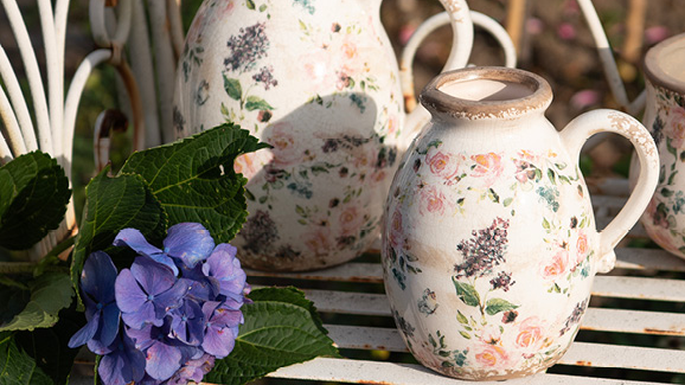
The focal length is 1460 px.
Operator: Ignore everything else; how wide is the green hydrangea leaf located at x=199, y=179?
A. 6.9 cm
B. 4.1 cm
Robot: A
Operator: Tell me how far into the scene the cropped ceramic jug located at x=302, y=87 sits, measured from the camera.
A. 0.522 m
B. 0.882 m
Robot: B
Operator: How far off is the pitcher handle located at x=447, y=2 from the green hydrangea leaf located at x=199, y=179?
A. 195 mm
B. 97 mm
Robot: A
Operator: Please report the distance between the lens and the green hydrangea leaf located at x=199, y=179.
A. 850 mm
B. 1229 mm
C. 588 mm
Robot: A
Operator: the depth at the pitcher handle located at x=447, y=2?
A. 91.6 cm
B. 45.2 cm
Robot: A
